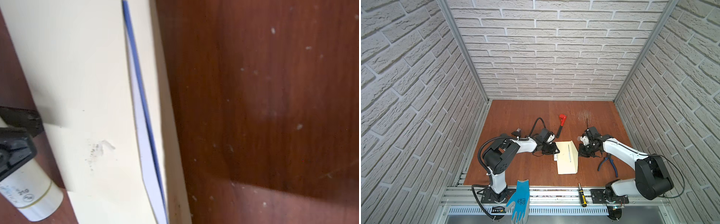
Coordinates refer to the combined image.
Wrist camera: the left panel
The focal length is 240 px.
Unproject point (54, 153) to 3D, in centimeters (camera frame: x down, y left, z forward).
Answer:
(2.8, 8.6, 18.2)

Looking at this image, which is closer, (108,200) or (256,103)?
(256,103)

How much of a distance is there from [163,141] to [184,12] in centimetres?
5.4

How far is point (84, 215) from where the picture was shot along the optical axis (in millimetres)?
194

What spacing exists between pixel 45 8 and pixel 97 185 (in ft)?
0.337

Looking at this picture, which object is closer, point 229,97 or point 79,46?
point 229,97

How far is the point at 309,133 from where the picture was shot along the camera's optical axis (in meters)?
0.090

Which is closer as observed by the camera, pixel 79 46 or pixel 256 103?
pixel 256 103

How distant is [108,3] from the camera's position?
0.118m

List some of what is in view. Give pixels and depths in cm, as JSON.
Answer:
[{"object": "blue-edged white letter", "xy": [146, 145], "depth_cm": 13.4}, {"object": "white cylindrical glue stick", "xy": [35, 190], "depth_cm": 16.8}]

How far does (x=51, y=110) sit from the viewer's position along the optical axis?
0.167 metres

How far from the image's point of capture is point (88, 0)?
0.123 metres

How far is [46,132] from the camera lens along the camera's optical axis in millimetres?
179

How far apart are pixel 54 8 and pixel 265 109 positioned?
11.7 cm

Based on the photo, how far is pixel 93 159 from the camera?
0.531 feet

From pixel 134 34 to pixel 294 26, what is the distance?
2.70 inches

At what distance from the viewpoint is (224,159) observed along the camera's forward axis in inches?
4.51

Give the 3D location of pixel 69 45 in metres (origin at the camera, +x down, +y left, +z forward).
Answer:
(-0.033, 0.056, 0.138)
